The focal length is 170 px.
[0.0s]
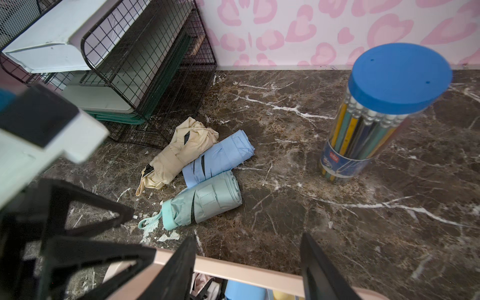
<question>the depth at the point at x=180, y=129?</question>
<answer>about 35.9 cm</answer>
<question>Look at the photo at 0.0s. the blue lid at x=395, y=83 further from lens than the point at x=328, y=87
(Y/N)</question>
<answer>N</answer>
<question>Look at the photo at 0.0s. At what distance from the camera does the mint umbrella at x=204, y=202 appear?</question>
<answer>about 30.9 cm</answer>
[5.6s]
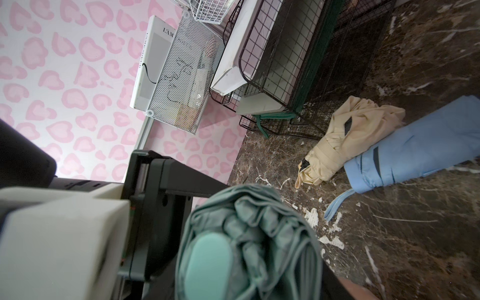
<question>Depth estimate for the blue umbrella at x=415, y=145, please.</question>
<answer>about 20.8 cm</answer>
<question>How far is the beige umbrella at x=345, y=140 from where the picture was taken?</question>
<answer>about 26.2 cm</answer>
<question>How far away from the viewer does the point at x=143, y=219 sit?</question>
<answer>about 10.8 cm</answer>
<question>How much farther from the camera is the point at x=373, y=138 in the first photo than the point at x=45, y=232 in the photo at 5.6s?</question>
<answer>13.6 cm</answer>
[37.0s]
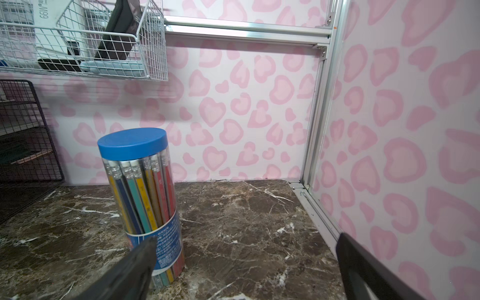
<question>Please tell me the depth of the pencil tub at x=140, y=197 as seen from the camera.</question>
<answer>about 18.4 cm</answer>
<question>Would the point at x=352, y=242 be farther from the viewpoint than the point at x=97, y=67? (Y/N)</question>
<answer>N</answer>
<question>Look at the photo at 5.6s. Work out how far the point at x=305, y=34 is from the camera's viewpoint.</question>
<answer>about 29.1 cm</answer>
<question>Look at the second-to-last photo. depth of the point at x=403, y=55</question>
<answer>about 29.3 cm</answer>
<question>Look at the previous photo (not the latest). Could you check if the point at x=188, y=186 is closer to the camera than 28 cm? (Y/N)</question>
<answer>Y</answer>
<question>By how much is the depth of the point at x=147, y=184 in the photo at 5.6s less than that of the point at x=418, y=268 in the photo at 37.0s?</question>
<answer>14.0 cm</answer>
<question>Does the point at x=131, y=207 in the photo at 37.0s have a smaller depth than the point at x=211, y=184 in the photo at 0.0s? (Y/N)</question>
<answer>Y</answer>
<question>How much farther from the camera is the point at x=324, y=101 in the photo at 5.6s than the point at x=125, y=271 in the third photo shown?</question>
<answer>34.9 cm</answer>
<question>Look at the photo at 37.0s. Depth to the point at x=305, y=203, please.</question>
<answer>about 42.7 cm</answer>
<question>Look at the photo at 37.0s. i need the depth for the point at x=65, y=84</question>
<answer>about 41.5 cm</answer>
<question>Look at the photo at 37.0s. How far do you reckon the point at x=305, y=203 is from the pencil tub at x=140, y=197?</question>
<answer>about 37.8 cm</answer>
